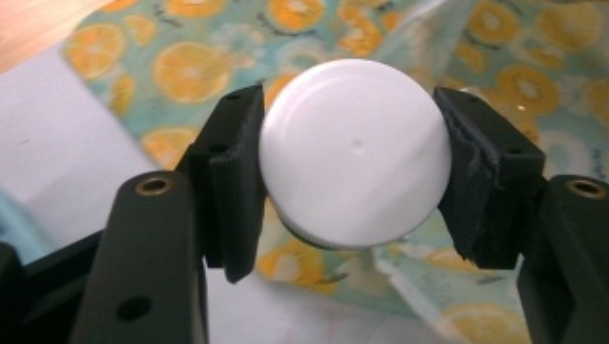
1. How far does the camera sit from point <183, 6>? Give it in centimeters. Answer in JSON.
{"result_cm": 31.1}
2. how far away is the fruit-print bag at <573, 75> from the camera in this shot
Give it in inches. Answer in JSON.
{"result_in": 12.4}
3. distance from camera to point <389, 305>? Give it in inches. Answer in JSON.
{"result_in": 9.1}
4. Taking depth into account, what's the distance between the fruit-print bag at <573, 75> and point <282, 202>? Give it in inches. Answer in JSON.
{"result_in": 13.0}
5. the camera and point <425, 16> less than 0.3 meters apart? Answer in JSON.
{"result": true}
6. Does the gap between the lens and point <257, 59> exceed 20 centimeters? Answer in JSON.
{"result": true}
